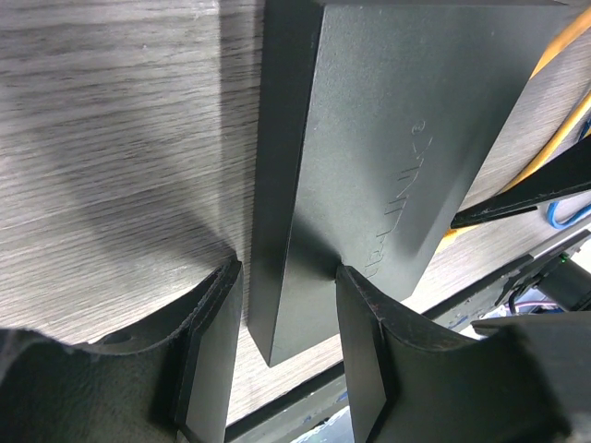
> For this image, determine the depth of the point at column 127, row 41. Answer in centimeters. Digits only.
8.1
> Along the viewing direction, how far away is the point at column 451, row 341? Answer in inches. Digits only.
2.7
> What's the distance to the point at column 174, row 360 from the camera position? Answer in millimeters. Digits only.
63
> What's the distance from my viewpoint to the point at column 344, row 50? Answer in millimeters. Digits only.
84
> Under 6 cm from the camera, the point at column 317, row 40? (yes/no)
No.
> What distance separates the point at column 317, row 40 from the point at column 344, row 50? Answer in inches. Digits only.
0.3
